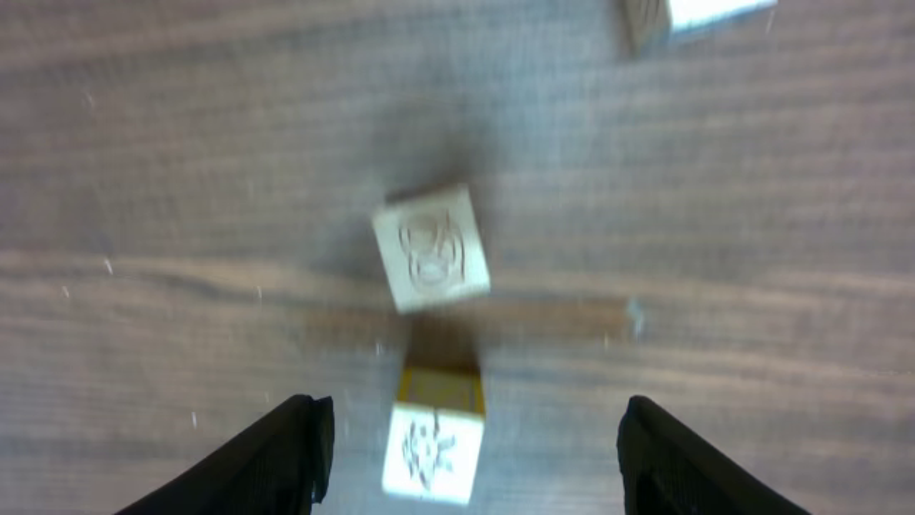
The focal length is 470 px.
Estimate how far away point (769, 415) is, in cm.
17.8
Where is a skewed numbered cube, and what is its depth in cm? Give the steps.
Position in the image: (426, 235)
Endpoints: (418, 199), (445, 303)
Apparent span = sqrt((445 - 418)^2 + (303 - 199)^2) = 107 px
Real span ≈ 3.1 cm
Distance = focal length * real span / apparent span = 470 * 3.1 / 107 = 13.6 cm
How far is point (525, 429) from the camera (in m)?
0.18
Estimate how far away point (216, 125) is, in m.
0.16
